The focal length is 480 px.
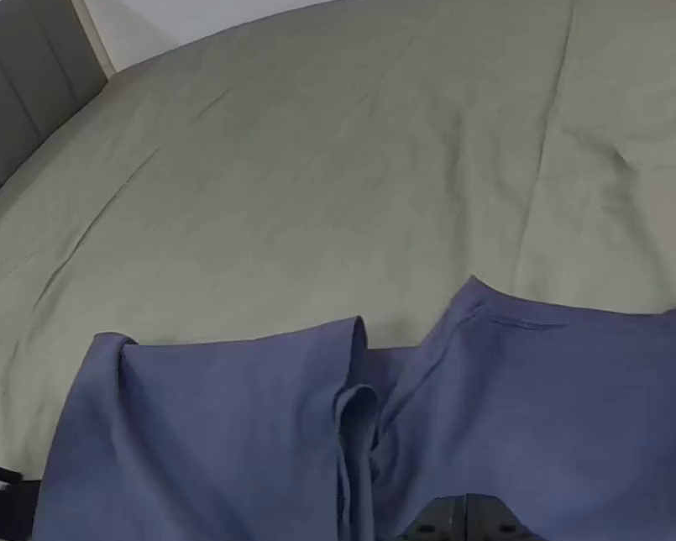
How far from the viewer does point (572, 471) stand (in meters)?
0.17

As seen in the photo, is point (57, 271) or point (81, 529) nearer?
point (81, 529)

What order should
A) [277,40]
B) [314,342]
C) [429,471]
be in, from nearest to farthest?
[429,471] → [314,342] → [277,40]

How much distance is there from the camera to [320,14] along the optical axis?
0.92 m

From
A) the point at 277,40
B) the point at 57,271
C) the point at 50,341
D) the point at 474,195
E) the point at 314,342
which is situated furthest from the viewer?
the point at 277,40

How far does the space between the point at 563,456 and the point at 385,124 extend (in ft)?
1.25

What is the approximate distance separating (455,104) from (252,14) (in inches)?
33.46

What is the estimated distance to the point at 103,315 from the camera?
0.40 metres

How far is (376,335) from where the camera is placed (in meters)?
0.29

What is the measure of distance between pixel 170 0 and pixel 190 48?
0.17 meters

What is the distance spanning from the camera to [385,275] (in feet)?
1.06

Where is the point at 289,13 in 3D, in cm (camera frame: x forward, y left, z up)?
(103.4, 14.2, 59.9)

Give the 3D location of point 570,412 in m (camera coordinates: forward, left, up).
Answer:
(0.187, -0.101, -0.064)

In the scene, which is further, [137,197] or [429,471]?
[137,197]

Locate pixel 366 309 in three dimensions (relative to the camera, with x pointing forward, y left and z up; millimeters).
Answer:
(307, -18, -25)

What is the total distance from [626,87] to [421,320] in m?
0.36

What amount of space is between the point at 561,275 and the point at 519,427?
12.4cm

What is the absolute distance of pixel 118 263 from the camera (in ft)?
1.49

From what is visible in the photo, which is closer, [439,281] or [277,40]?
[439,281]

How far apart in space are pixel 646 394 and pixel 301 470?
16.3 centimetres

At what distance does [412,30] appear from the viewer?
2.250 feet

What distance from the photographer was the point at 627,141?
350 mm

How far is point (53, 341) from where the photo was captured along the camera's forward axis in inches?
15.90
